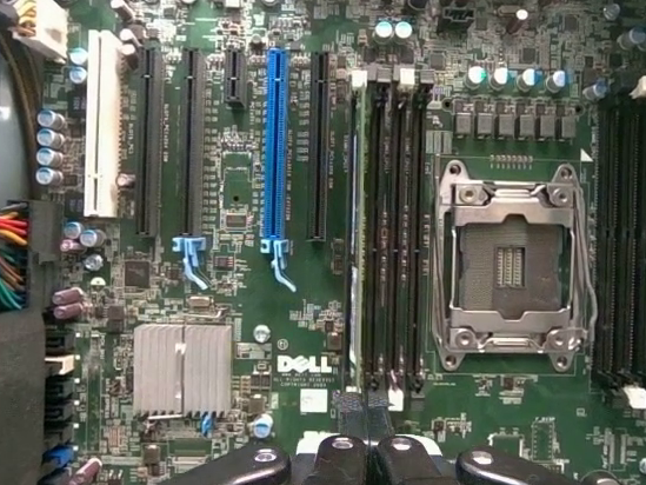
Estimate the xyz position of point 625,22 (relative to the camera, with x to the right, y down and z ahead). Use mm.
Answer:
(154, -112, 226)

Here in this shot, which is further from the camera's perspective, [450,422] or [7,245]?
[450,422]

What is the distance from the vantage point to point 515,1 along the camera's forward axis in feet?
0.741

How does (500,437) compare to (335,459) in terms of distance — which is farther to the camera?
(500,437)

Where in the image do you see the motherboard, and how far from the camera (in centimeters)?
(234,199), 22.9 centimeters

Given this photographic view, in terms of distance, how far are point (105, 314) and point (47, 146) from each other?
0.086 metres

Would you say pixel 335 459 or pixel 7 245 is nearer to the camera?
pixel 335 459

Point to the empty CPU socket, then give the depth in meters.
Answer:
(511,264), 0.227 meters

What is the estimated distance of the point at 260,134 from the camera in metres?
0.229

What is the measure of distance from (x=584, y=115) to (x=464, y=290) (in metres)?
0.107

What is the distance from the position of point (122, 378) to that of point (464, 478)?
0.192 m

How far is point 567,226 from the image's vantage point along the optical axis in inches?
8.65

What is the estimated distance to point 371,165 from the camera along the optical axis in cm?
22.7

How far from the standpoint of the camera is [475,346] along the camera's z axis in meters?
0.224

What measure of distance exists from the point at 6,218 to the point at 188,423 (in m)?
0.125

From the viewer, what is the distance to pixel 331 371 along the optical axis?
23.0cm

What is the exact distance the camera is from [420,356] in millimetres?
225

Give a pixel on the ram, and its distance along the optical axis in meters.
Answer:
[355, 228], 0.225 meters

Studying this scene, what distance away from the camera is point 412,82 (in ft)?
0.684

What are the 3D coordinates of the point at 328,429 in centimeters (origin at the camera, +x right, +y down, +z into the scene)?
(0.3, 9.2, 23.0)
